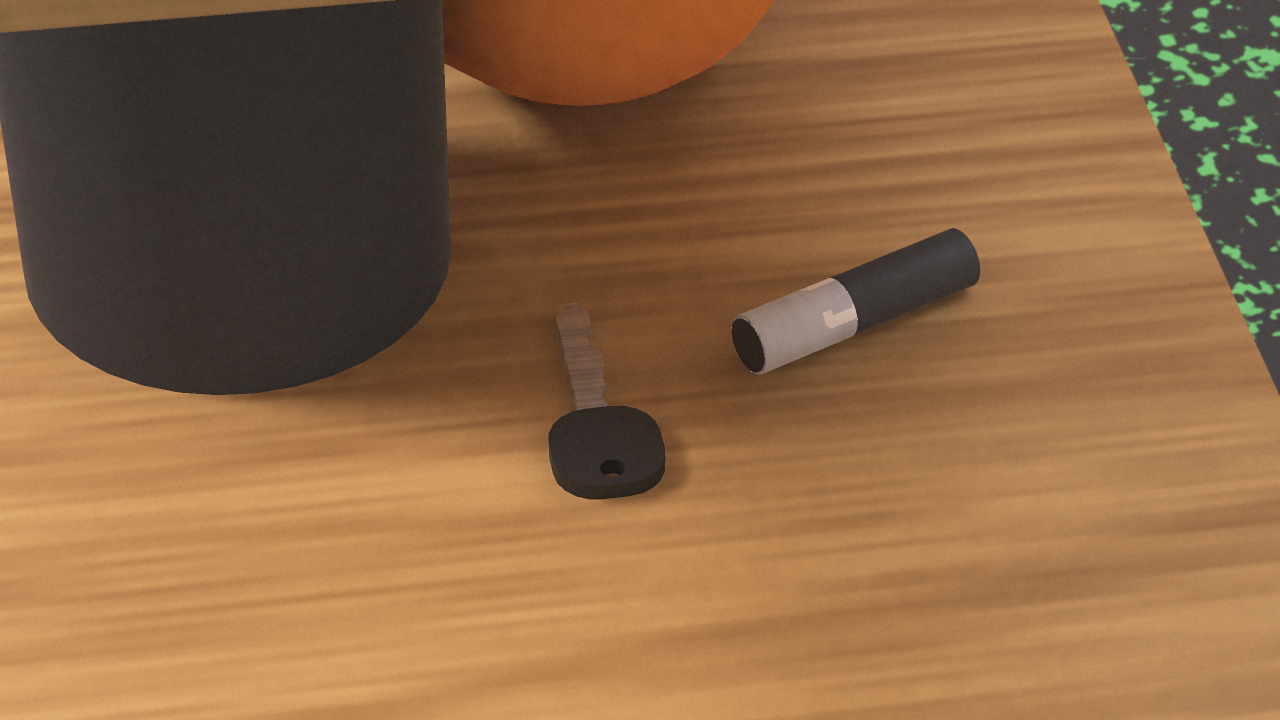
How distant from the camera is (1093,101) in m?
0.58

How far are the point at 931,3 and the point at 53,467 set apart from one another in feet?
0.65

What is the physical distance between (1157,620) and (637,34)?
0.14 meters

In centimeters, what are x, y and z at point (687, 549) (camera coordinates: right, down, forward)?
(0.7, 2.9, 49.6)

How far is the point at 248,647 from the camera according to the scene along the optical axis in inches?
18.89

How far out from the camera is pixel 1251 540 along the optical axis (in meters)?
0.50

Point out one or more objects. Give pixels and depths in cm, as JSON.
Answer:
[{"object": "battery", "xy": [855, 301], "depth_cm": 52.7}]

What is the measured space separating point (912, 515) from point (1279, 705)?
0.07m

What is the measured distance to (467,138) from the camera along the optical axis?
57.3cm

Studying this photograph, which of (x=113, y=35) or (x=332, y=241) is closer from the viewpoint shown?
(x=113, y=35)

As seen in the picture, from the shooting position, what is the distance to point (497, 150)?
57.1 cm

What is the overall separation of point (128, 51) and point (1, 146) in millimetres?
101

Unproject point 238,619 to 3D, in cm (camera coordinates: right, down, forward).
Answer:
(-6.1, 3.9, 48.4)

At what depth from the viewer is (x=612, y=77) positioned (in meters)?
0.55

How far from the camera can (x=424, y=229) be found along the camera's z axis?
52.6 cm

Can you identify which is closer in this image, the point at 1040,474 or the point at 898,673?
the point at 898,673

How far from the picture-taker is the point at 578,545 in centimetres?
49.7

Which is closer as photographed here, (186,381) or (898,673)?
(898,673)
